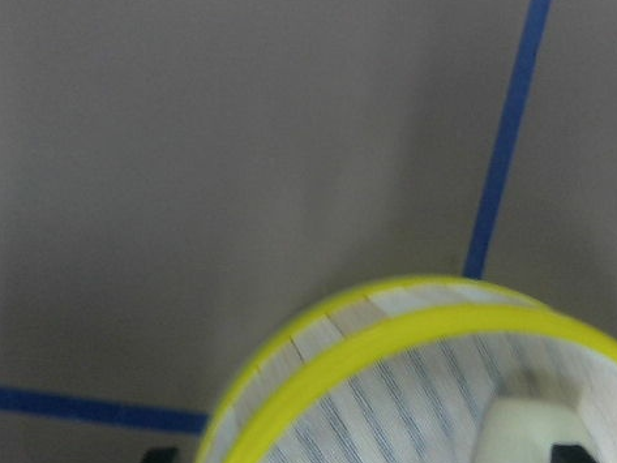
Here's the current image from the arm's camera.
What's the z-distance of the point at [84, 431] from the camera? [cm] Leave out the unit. 25
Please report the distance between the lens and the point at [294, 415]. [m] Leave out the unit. 0.20
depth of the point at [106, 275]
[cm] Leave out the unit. 25
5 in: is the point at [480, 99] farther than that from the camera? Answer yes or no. yes
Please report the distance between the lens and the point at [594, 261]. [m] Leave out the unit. 0.29
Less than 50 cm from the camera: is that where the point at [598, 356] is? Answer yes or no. yes
